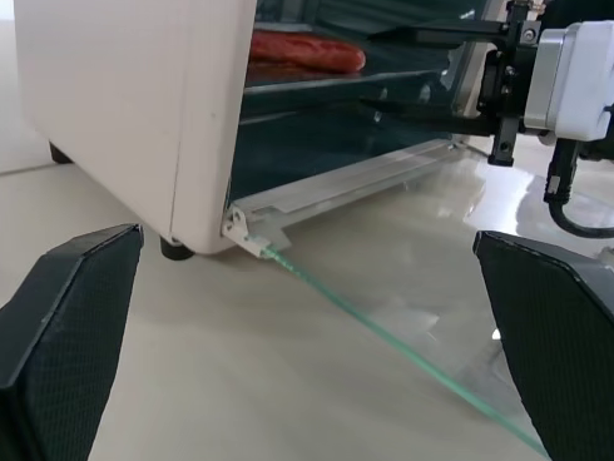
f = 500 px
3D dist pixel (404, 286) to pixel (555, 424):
20.9 cm
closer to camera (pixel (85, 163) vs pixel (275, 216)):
Pixel (275, 216)
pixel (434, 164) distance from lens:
35.1 cm
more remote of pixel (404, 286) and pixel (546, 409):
Pixel (404, 286)
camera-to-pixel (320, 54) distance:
32.6 cm
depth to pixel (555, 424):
7.8 cm
